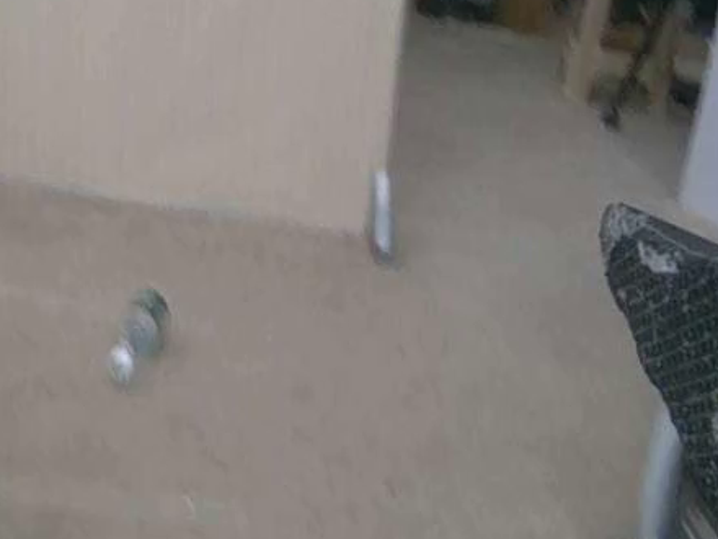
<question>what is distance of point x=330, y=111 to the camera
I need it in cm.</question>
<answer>151.0 cm</answer>
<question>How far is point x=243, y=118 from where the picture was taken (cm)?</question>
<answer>150.1 cm</answer>
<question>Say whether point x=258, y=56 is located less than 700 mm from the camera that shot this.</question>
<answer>Nope</answer>
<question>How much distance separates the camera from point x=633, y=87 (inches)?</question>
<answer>118.0 in</answer>
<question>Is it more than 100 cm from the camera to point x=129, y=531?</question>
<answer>Nope</answer>
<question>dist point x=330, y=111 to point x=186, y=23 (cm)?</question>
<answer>29.6 cm</answer>
